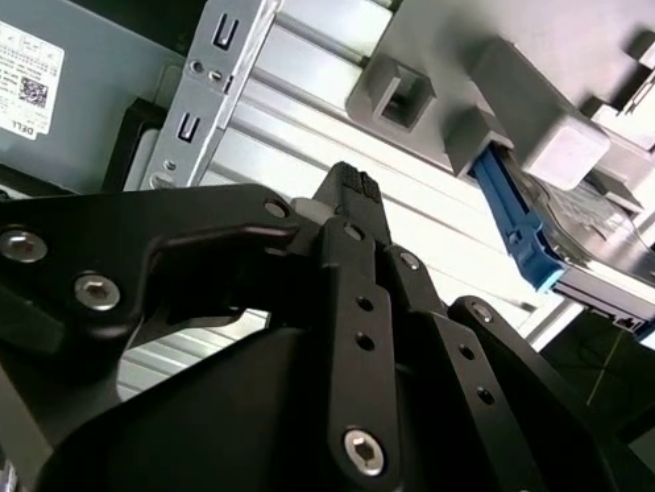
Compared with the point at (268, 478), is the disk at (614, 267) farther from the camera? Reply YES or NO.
YES
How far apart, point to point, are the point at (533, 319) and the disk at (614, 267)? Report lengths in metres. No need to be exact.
0.23 m
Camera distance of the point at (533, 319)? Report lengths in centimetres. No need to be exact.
47 cm
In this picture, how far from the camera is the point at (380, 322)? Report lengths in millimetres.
93 mm
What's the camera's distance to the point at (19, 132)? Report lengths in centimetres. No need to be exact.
21 cm
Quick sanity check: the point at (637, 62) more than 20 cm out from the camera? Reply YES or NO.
YES
